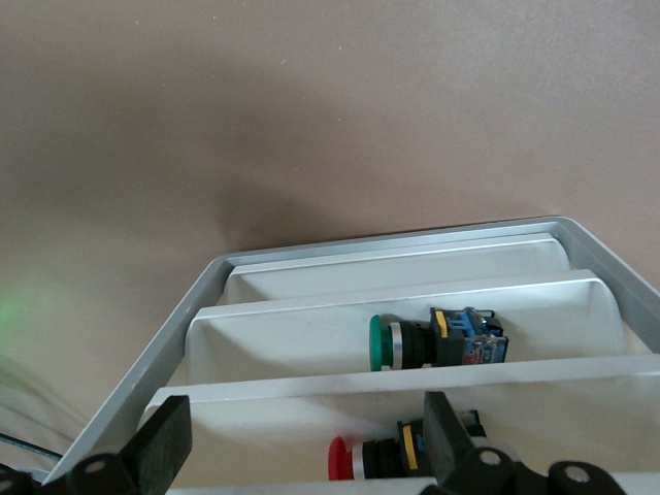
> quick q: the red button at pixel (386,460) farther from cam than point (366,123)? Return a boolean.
False
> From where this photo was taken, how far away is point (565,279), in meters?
0.226
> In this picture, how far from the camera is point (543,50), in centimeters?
25.1
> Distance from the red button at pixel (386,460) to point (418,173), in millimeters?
196
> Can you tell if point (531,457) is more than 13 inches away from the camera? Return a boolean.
False
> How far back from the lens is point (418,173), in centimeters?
29.7
